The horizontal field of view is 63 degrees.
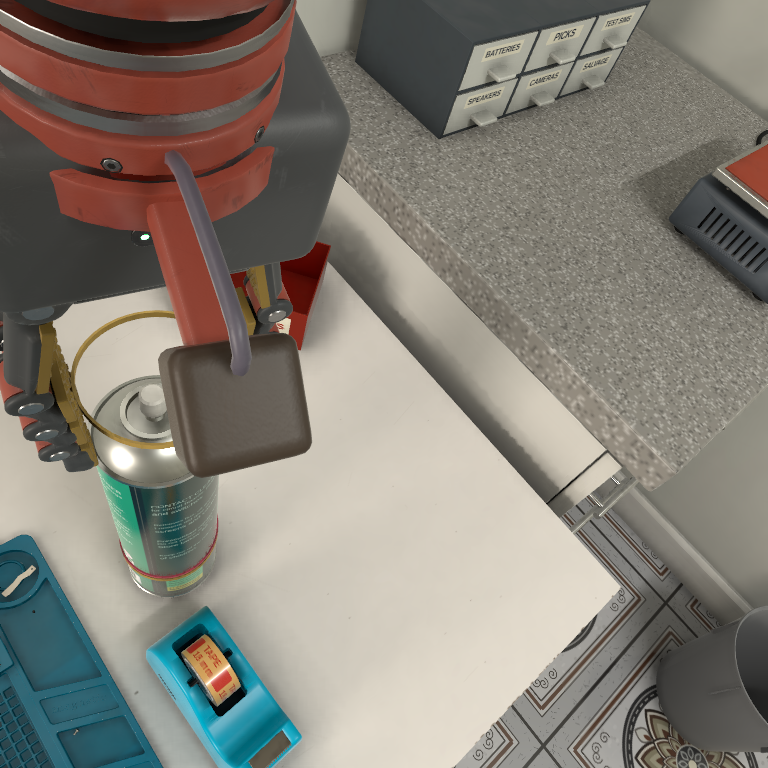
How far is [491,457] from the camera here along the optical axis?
0.62 meters

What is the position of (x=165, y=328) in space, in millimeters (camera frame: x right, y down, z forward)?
(-213, -54, 610)

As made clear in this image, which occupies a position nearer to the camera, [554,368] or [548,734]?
[554,368]

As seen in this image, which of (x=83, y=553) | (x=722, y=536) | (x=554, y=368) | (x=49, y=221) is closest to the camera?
(x=49, y=221)

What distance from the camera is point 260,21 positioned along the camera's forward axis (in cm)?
12.0

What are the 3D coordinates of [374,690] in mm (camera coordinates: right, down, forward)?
(-7, 233, 477)

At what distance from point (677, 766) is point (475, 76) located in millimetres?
1304

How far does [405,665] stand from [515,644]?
9.7 centimetres

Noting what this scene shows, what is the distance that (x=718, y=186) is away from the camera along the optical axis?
2.085ft

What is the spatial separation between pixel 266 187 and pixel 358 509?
1.414 ft

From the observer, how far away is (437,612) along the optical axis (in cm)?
52.1

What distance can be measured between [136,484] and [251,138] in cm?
22.3

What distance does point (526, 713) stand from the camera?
121.4cm

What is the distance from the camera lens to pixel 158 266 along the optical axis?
164 mm

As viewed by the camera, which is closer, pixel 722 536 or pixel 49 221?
pixel 49 221

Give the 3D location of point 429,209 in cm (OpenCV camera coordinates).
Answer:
(4.4, -17.1, 61.3)

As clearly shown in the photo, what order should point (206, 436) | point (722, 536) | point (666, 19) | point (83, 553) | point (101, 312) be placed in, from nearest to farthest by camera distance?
1. point (206, 436)
2. point (83, 553)
3. point (101, 312)
4. point (666, 19)
5. point (722, 536)

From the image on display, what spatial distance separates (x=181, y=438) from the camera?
0.11 meters

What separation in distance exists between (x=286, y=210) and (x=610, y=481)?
1.46m

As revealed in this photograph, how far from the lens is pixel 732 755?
1262 millimetres

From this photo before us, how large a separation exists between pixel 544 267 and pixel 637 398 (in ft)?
0.51

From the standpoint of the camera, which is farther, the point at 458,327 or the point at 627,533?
the point at 627,533

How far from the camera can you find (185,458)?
0.371 feet
